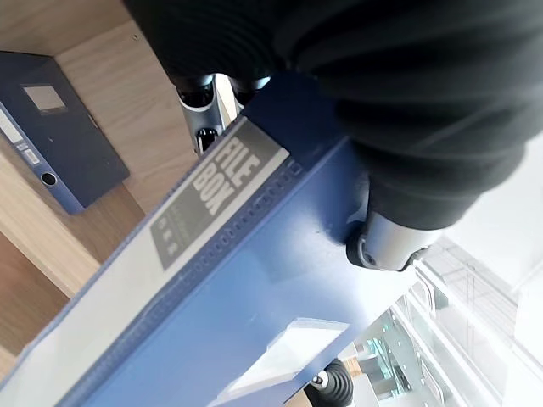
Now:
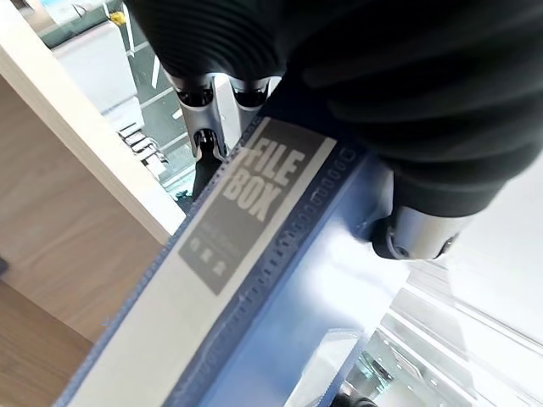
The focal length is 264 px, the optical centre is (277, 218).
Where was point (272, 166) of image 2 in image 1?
moved
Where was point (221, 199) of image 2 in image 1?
moved
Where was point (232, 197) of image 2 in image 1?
moved
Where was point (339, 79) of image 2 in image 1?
on the gripper
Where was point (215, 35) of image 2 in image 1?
on the gripper
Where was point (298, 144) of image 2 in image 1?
moved
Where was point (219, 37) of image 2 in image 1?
on the gripper
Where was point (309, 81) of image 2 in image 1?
on the gripper
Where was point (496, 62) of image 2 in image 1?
on the gripper
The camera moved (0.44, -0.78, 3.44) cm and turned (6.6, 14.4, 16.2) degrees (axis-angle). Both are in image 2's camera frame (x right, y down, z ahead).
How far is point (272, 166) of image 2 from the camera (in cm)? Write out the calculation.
In image 1: it moved, so can't triangulate
Estimated depth: about 8.2 cm
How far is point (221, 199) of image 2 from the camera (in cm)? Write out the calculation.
In image 1: it moved, so can't triangulate
Estimated depth: about 8.7 cm
